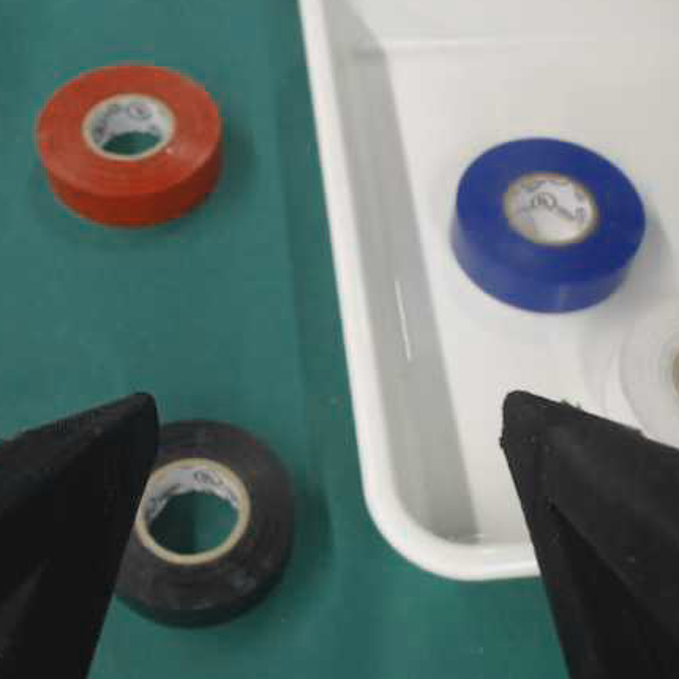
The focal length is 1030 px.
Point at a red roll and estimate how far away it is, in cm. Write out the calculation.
Position in the image: (152, 187)
Endpoints: (38, 145), (220, 145)
Apparent span = 220 - 38 = 182 px
Actual span: about 7.0 cm
Depth = focal length * actual span / apparent span = 1030 * 7.0 / 182 = 39.6 cm
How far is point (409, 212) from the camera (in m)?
0.410
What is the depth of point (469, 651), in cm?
32.0
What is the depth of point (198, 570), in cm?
31.1
